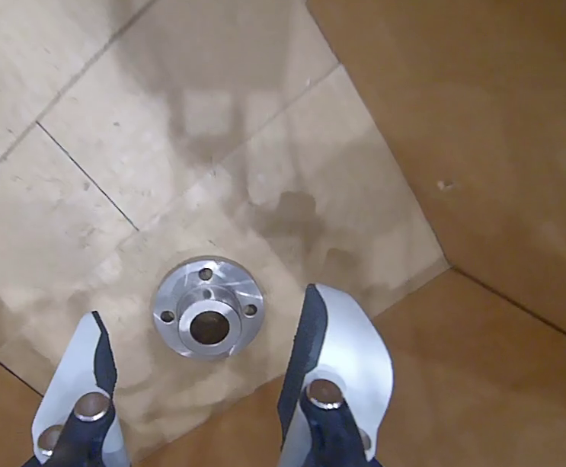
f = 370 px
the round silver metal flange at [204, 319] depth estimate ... 18 centimeters
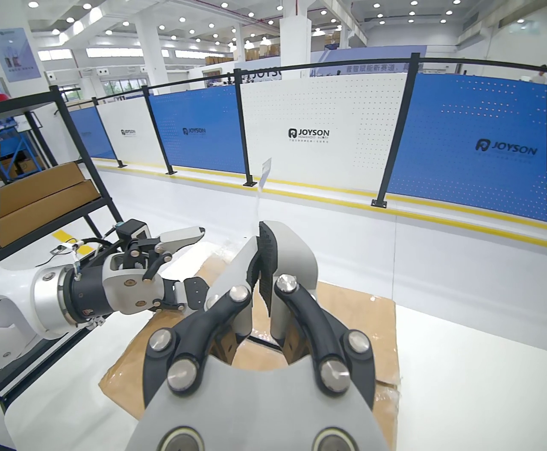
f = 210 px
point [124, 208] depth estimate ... 213 centimeters
